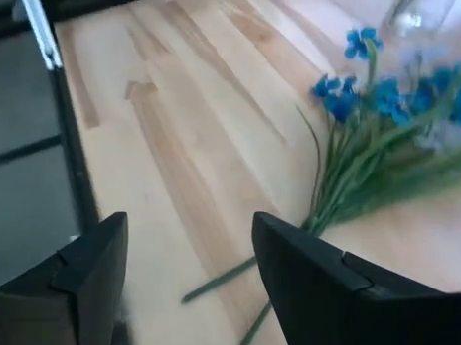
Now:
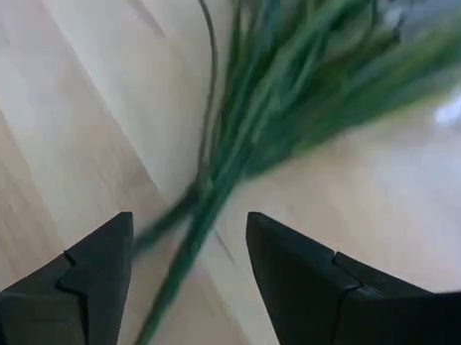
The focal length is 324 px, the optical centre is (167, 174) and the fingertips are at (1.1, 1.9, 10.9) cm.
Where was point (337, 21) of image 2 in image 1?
[390, 144]
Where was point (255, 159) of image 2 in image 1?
[340, 211]
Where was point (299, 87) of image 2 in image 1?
[367, 177]
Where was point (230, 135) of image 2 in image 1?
[327, 198]
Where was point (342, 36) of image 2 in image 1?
[393, 153]
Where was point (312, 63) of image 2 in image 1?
[375, 166]
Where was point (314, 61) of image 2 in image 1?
[376, 165]
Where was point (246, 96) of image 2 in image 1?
[336, 179]
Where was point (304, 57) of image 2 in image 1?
[370, 161]
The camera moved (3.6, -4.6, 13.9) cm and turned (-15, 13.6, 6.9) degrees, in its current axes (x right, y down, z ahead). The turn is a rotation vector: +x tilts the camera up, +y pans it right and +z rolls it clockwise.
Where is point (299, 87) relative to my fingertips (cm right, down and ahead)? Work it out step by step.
Same point in image 1: (367, 177)
Lens distortion: small, but the parallax is too slight for a reliable depth
Depth by eye ≈ 15.2 cm
Right of the camera = (x - centre x) · depth / focal length = (299 - 167) · 15.2 / 324 = 6.2 cm
Down from the camera = (y - centre y) · depth / focal length = (87 - 174) · 15.2 / 324 = -4.1 cm
From the fingertips = (right, down, depth) - fingertips = (6.2, -4.1, 15.2) - (1.1, 1.9, 10.9) = (5.1, -6.0, 4.3) cm
If I closed now, would that point be between the fingertips? no
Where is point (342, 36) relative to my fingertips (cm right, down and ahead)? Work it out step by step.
Same point in image 1: (393, 153)
Lens distortion: too large to triangulate
Depth by eye ≈ 15.6 cm
Right of the camera ≈ 8.6 cm
Down from the camera ≈ -6.8 cm
From the fingertips = (right, down, depth) - fingertips = (8.6, -6.8, 15.6) - (1.1, 1.9, 10.9) = (7.5, -8.7, 4.7) cm
If I closed now, would that point be between the fingertips? no
